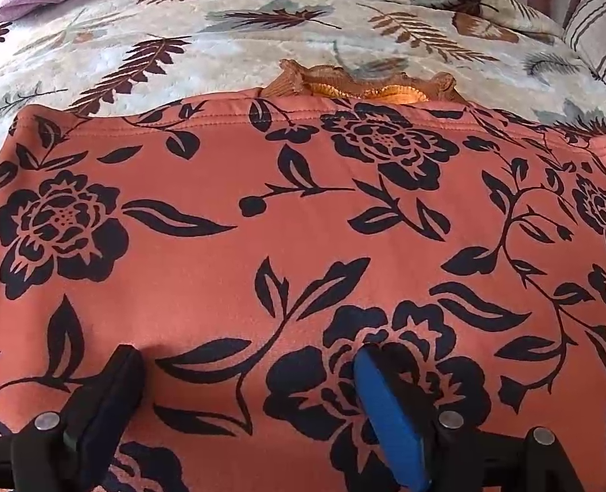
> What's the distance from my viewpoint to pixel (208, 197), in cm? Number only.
14.7
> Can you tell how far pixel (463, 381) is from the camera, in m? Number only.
0.106
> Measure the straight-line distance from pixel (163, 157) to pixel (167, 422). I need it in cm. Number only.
12.7
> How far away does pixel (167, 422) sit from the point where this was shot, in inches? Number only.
3.6
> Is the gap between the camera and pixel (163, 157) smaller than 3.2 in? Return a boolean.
False
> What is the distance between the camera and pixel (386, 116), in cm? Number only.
20.2
